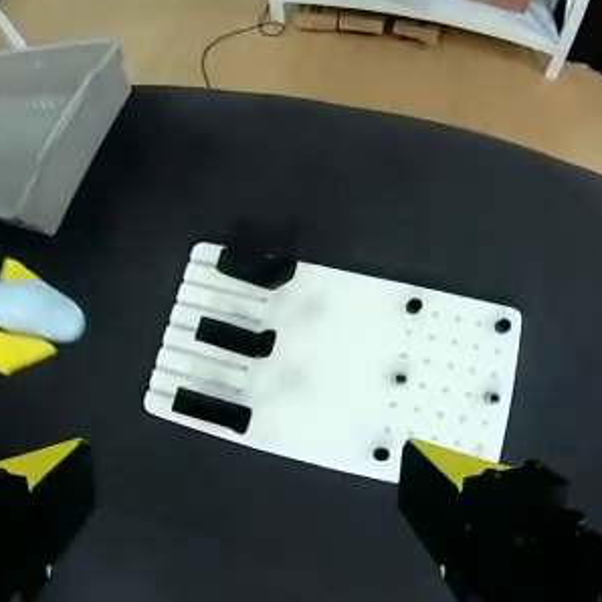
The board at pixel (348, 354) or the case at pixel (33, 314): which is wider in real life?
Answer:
The board.
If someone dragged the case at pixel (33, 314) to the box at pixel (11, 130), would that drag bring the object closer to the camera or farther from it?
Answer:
Farther.
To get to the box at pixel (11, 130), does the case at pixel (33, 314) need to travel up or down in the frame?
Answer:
Up.
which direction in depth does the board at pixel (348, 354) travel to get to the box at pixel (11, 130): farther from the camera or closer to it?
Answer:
Farther.
